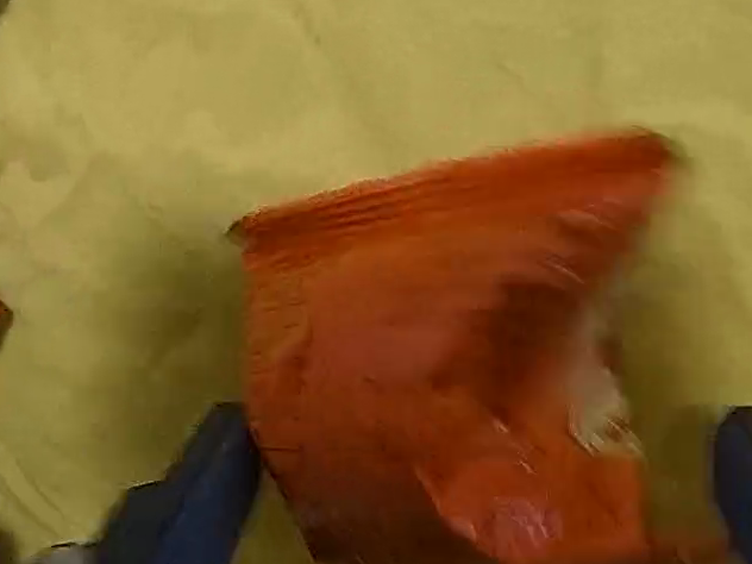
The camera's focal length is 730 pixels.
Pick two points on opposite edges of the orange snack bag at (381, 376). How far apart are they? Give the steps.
Actual size ~ 6.2 cm
Opposite edges: (244, 391), (611, 353)
Size in the image = sqrt((611 - 244)**2 + (391 - 353)**2) = 369 px
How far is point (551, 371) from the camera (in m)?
0.117
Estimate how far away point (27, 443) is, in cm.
14.7
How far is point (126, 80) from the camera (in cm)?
13.7
